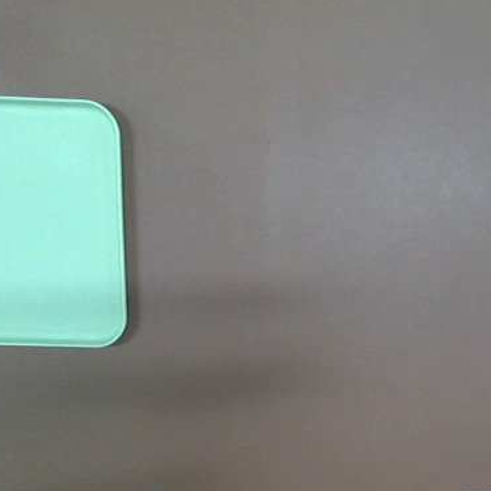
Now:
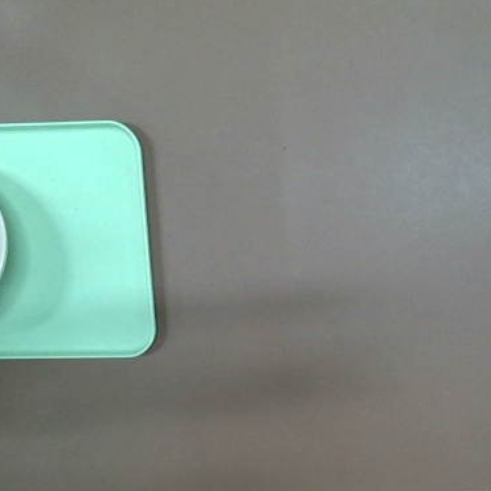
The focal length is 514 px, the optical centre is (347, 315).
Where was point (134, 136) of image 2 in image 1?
[113, 118]
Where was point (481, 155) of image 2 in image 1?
[463, 161]
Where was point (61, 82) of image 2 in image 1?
[36, 56]
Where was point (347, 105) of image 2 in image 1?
[335, 102]
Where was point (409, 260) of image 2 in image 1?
[389, 260]
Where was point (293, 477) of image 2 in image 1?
[262, 473]
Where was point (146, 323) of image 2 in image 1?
[116, 313]
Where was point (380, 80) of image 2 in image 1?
[369, 79]
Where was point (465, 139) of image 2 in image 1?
[449, 144]
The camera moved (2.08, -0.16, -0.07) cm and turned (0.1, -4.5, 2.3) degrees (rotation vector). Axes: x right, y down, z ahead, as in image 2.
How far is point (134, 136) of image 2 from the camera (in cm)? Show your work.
In image 1: (113, 118)
Lens distortion: small
Without the rotation = (113, 118) rotated by (-0.1, 4.5, -2.3) degrees = (153, 134)
Shift in x = 153 - 134 = 19 px
Pixels from centre = 153 - 347 = -194 px
Depth = (focal length * move right - pixels from centre * move ahead) / shift = (514 * 2.08 - (-194) * (-0.07)) / 19 = (1069.12 - 13.58) / 19 = 1055.54 / 19 = 55.6 cm
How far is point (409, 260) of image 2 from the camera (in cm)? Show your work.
In image 1: (389, 260)
Lens distortion: small
Without the rotation = (389, 260) rotated by (-0.1, 4.5, -2.3) degrees = (428, 258)
Shift in x = 428 - 409 = 19 px
Pixels from centre = 428 - 347 = 81 px
Depth = (focal length * move right - pixels from centre * move ahead) / shift = (514 * 2.08 - 81 * (-0.07)) / 19 = (1069.12 - (-5.67)) / 19 = 1074.79 / 19 = 56.6 cm
